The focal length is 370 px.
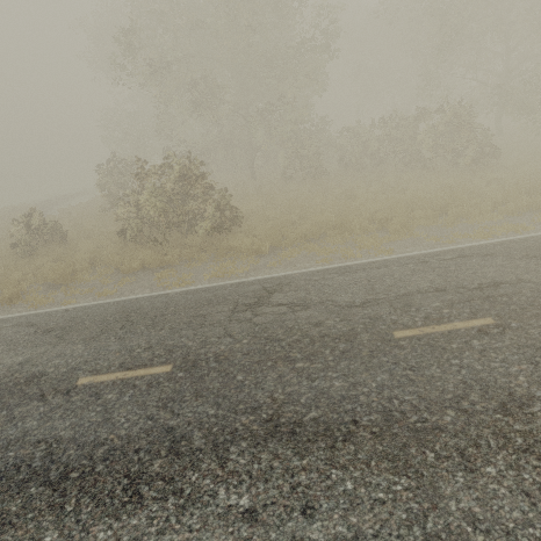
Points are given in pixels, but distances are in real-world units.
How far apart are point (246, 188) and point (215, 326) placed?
14152mm

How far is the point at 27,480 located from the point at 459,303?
7.59 m

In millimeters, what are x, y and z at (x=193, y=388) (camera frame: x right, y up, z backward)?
(-1285, -1920, -6439)

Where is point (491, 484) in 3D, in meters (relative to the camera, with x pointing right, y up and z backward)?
(2.40, -2.29, -4.32)

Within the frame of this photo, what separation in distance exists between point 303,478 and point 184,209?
10.7m

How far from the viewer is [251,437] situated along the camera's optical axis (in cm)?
538

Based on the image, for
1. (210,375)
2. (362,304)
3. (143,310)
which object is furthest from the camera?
(143,310)

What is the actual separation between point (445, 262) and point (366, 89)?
94.7 feet

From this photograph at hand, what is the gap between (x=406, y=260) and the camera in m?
9.70

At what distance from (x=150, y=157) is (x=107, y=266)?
21968 mm

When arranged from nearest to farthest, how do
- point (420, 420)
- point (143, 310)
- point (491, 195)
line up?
1. point (420, 420)
2. point (143, 310)
3. point (491, 195)

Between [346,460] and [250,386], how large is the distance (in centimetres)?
195

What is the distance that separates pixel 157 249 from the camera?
46.6ft

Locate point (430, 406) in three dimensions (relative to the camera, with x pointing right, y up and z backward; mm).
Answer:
(2186, -1831, -5321)

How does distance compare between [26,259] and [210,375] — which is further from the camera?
[26,259]

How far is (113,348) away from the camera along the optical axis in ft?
26.2

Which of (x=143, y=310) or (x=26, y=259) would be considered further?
(x=26, y=259)

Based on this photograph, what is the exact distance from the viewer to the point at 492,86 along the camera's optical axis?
67.7ft

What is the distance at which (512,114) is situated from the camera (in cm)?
1915

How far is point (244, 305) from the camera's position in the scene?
880 cm

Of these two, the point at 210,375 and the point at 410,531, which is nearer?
the point at 410,531

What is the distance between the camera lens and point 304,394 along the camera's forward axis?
19.4ft

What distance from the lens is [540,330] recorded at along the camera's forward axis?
630 cm
